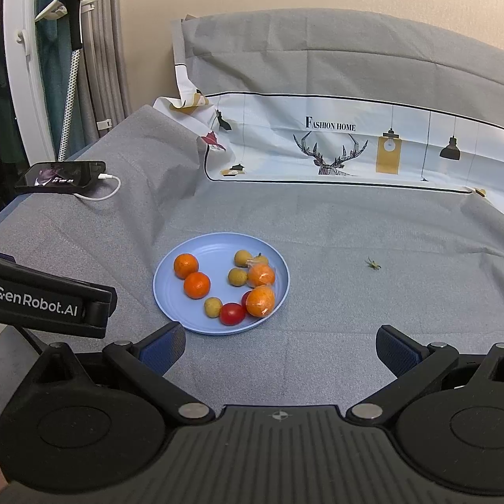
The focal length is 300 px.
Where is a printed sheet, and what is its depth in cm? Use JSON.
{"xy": [363, 149], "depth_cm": 69.3}
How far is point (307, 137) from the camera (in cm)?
69.9
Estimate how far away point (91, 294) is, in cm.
9.3
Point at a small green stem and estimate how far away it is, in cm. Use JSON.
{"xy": [372, 263], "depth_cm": 47.6}
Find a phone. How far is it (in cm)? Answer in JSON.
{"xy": [60, 176], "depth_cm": 34.4}
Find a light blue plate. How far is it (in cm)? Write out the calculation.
Position in the image: (166, 284)
Edge pixels: (152, 286), (290, 281)
Span in the image = sqrt((290 - 152)^2 + (286 - 281)^2) = 138 px
Actual span: about 19.8 cm
Depth = focal length * actual span / span in the image = 300 * 19.8 / 138 = 43.0 cm
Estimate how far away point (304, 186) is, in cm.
64.7
